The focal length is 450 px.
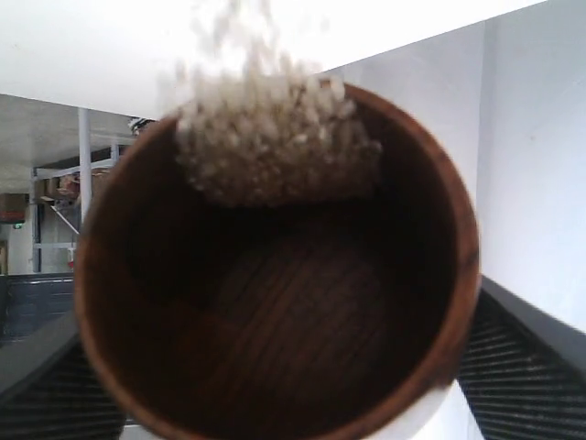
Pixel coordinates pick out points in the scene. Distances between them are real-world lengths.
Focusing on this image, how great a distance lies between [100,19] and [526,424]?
34.5cm

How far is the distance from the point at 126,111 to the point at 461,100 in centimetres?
41.3

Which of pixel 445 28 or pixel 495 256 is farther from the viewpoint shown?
pixel 495 256

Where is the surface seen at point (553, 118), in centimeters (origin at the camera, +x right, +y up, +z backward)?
(26.6, 8.4, -46.3)

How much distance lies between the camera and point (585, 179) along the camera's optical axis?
0.45 metres

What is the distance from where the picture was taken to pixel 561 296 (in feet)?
1.54

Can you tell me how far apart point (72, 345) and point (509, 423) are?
85mm

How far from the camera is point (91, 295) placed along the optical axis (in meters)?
0.09

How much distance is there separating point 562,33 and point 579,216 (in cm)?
18.3

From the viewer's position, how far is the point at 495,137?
498 millimetres

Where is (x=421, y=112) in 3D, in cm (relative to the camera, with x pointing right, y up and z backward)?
(15.5, 10.7, -54.2)

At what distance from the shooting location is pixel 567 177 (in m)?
0.46

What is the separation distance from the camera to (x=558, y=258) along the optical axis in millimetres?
471

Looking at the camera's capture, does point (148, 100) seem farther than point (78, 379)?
Yes

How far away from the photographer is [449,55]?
1.692 feet

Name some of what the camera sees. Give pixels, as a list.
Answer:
- wooden cup (275, 303)

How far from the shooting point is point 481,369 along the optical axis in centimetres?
10.0
